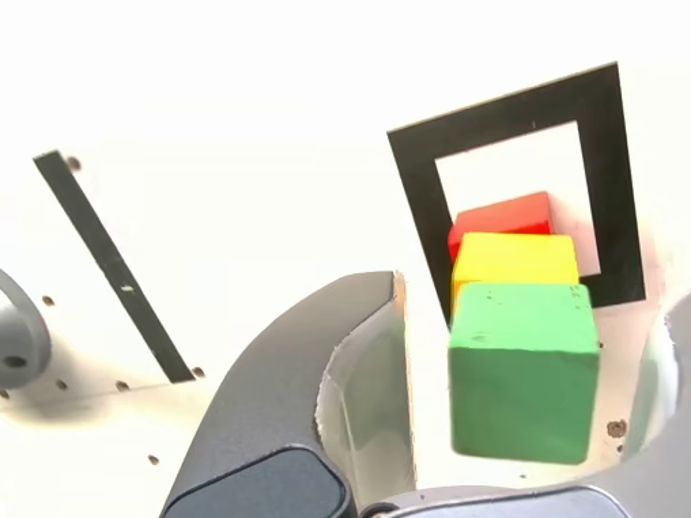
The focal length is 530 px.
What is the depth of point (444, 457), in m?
0.328
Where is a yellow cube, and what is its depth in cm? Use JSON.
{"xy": [490, 257], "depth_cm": 19.1}
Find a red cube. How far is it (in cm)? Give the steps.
Position in the image: (523, 214)
Endpoints: (448, 239), (549, 209)
Apparent size = √((549 − 448)² + (239 − 209)²) = 105 px
Physical size ≈ 4.3 cm
Distance = focal length × physical size / apparent size = 530 × 4.3 / 105 = 21.7 cm
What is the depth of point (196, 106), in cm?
24.8
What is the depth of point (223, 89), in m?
0.242
